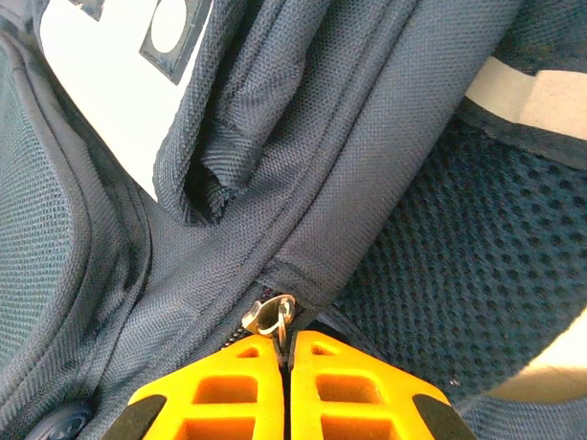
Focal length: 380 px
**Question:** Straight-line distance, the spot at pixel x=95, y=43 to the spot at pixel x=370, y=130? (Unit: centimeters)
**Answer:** 10.9

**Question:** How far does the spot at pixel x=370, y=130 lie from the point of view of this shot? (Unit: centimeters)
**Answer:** 8.6

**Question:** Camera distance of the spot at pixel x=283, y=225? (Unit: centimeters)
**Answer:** 9.3

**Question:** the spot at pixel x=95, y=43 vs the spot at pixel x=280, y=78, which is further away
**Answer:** spot at pixel x=95, y=43

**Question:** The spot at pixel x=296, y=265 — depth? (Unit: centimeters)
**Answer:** 9.5

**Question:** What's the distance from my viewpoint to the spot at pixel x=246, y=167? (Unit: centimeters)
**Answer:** 9.1

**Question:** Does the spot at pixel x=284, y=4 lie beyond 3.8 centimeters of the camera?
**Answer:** Yes

